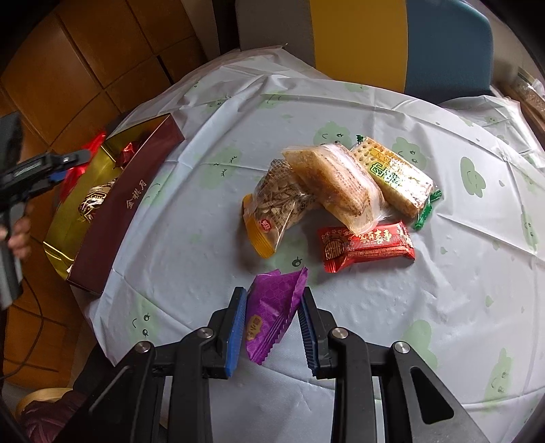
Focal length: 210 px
- Ranking the objects by how close they appear to the image's bottom edge, closest first, does the purple packet at (269, 314) rank above the green-labelled cracker pack?
- Yes
- Suppose the red bar is dragged straight away from the seed packet at (279, 201). Which way does it move in the camera's view, left or right?
- Right
- Moving sideways, through which edge could the green-labelled cracker pack leave the frame only after the longer trip: left or right?
- Left
- If the box drawn around the red bar is expanded until it covers the seed packet at (279, 201) too, which vertical edge of the box stays where it was, the left or right one?
- Right
- Which way in the image should the purple packet at (269, 314) be dragged so it ends up nearer the green-labelled cracker pack, left or right?
- Right
